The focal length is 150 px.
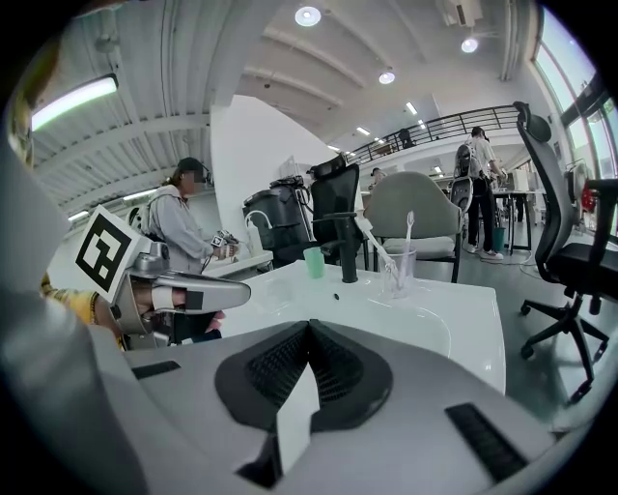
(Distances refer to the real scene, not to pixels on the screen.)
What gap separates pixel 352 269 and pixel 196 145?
3468 millimetres

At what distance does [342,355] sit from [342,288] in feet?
1.057

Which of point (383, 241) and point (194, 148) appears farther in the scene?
point (194, 148)

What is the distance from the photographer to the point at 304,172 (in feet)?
9.173

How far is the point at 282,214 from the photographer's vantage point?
1.337 meters

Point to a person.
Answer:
(183, 227)

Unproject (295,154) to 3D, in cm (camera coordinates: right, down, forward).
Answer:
(-29.7, -197.0, 273.5)

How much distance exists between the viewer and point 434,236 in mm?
484

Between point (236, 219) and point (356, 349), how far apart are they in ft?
6.202

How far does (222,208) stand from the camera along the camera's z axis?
1.550 meters

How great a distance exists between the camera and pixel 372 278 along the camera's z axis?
37.7 cm

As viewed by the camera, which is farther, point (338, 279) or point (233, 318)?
point (338, 279)

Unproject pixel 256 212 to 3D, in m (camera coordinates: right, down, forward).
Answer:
(-0.443, -0.301, 1.146)

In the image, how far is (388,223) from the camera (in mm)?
605

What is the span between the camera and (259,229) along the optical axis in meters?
1.336

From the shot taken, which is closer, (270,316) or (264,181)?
(270,316)

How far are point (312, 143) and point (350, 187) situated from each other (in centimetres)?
296.7

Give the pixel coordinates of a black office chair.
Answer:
(572,263)

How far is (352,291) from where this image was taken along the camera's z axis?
0.353 meters
